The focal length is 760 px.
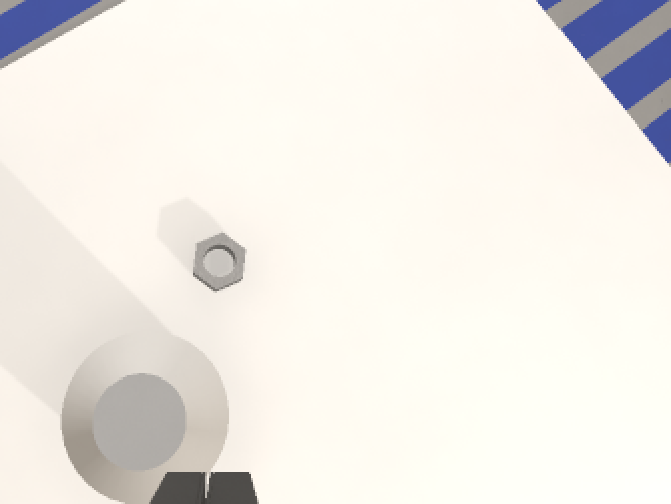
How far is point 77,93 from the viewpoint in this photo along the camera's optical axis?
1.306 ft

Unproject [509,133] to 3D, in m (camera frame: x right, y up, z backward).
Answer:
(0.098, 0.068, -0.443)

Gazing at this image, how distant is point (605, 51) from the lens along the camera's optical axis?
0.466 m

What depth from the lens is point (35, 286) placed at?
378mm

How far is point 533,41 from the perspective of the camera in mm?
456

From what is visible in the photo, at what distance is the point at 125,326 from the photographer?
0.384 m

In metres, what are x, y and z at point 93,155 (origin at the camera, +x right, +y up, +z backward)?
(-0.130, 0.051, -0.394)

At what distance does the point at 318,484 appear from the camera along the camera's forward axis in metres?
0.390

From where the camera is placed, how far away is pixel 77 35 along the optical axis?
40.3 cm

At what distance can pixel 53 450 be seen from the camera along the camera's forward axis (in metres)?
0.367
